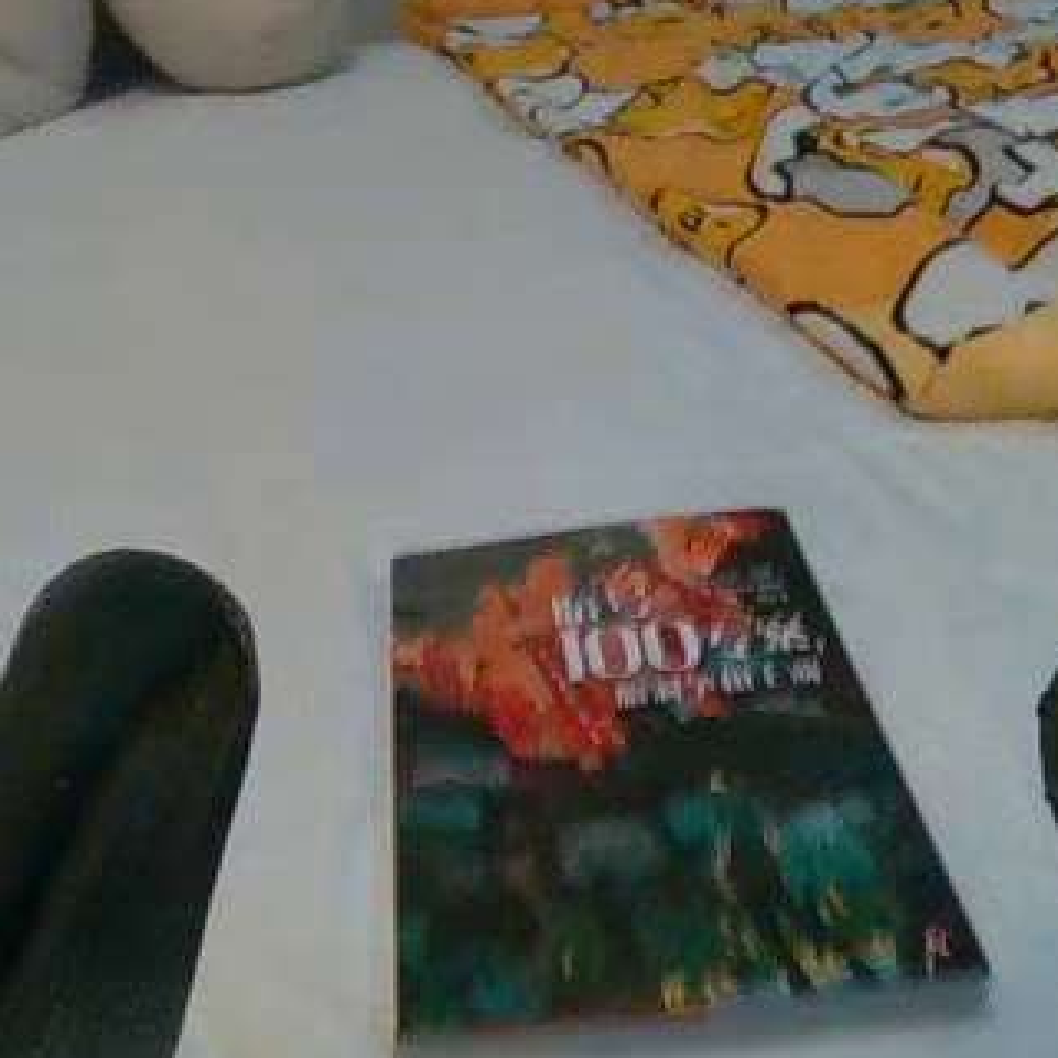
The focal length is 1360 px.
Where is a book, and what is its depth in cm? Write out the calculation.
Location: (652, 808)
Edges: (394, 804), (882, 738)
Size in the image = sqrt((882 - 394)^2 + (804 - 738)^2) = 492 px
Physical size: about 13.8 cm
Depth = focal length * physical size / size in the image = 1360 * 13.8 / 492 = 38.1 cm
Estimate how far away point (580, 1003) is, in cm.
31.6
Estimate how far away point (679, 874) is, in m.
0.346
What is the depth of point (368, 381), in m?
0.626
